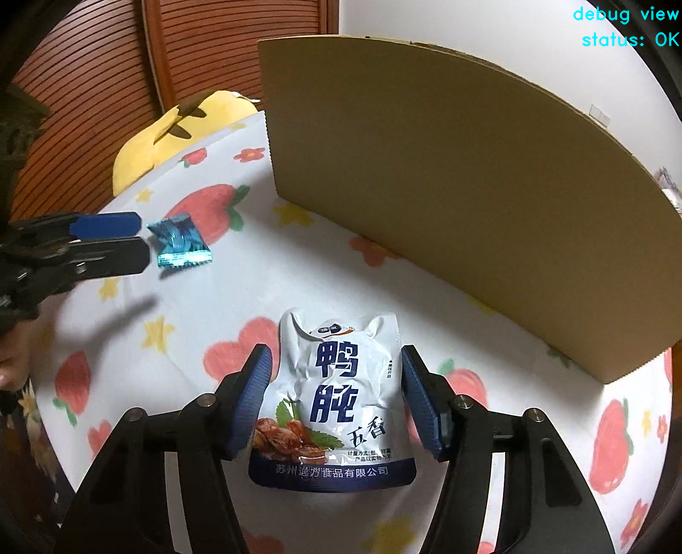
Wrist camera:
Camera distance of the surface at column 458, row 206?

11.0 cm.

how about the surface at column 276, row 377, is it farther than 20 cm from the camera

No.

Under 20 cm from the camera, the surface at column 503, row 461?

Yes.

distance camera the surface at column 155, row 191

20.7 cm.

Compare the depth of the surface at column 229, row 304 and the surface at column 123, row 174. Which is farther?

The surface at column 123, row 174.

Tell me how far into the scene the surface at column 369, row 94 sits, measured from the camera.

9.3 cm.

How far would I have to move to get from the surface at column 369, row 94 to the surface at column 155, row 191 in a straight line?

22.6 cm.

